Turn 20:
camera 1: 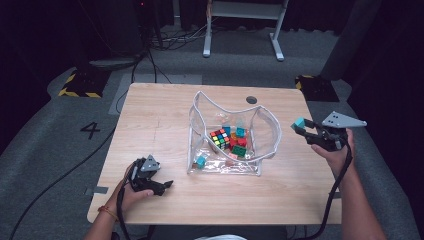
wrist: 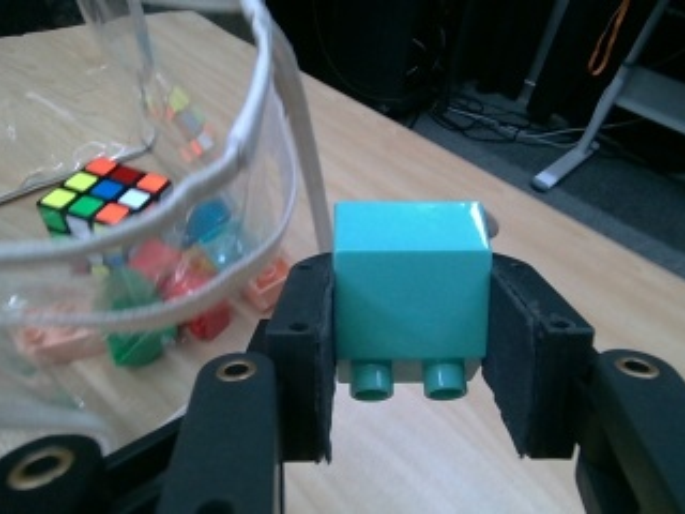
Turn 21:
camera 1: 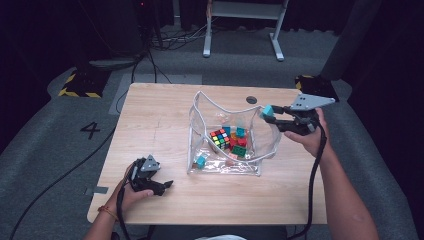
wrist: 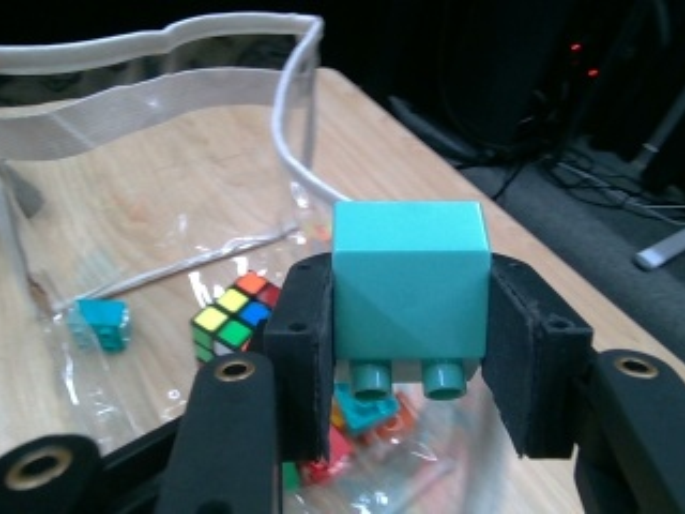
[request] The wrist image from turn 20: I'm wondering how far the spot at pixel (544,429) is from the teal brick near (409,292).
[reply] 3.3 centimetres
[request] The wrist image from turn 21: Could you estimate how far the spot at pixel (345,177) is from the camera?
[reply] 51.4 centimetres
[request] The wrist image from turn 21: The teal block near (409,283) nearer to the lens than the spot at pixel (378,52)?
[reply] yes
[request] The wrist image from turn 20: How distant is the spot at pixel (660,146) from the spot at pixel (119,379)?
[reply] 219.3 centimetres
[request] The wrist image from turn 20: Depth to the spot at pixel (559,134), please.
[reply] 193.0 centimetres
